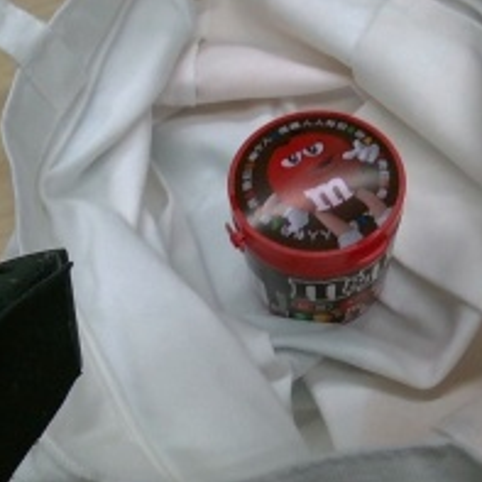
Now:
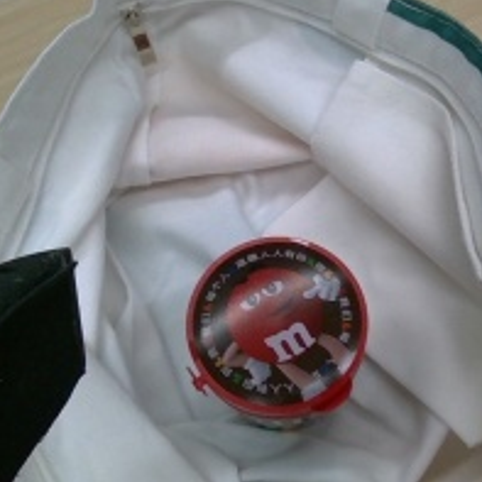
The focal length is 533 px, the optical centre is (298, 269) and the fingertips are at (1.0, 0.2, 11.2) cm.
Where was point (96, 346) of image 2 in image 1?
[136, 227]
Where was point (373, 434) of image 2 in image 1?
[405, 337]
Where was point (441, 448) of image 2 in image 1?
[476, 336]
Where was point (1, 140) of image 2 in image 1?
[63, 27]
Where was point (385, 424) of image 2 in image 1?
[417, 327]
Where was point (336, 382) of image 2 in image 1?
[373, 233]
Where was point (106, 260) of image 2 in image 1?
[149, 165]
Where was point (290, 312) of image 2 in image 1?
[329, 170]
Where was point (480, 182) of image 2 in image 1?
out of view
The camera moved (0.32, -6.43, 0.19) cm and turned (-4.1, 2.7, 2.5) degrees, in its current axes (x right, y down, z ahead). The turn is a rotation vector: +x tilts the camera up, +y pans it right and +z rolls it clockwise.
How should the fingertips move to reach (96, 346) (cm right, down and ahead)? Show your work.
In image 1: (136, 227)
Lens distortion: small
Corrected for the turn = (136, 227) rotated by (4.1, -2.7, -2.5) degrees = (104, 195)
Shift in y = 195 - 346 = -151 px
Pixels from centre = 195 - 269 = -74 px
Depth = (focal length * move down - pixels from centre * move ahead) / shift = (533 * (-6.43) - (-74) * 0.19) / (-151) = (-3427.19 - (-14.06)) / (-151) = -3413.13 / (-151) = 22.6 cm
Right of the camera = (x - centre x) * depth / focal length = (96 - 298) * 22.6 / 533 = -8.6 cm
Down from the camera = (y - centre y) * depth / focal length = (346 - 269) * 22.6 / 533 = 3.3 cm
From the fingertips = (right, down, depth) - fingertips = (-8.6, 3.3, 22.6) - (1.0, 0.2, 11.2) = (-9.6, 3.1, 11.4) cm
Would closing now pinch that exact spot? no
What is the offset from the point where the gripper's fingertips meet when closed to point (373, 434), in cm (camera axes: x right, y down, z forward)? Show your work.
In image 1: (405, 337)
Lens distortion: small
Corrected for the turn = (405, 337) rotated by (4.1, -2.7, -2.5) degrees = (381, 294)
Shift in y = 294 - 434 = -140 px
Pixels from centre = 294 - 269 = 25 px
Depth = (focal length * move down - pixels from centre * move ahead) / shift = (533 * (-6.43) - 25 * 0.19) / (-140) = (-3427.19 - 4.75) / (-140) = -3431.94 / (-140) = 24.5 cm
Right of the camera = (x - centre x) * depth / focal length = (373 - 298) * 24.5 / 533 = 3.4 cm
Down from the camera = (y - centre y) * depth / focal length = (434 - 269) * 24.5 / 533 = 7.6 cm
From the fingertips = (right, down, depth) - fingertips = (3.4, 7.6, 24.5) - (1.0, 0.2, 11.2) = (2.4, 7.4, 13.3) cm
Would closing now pinch that exact spot? no
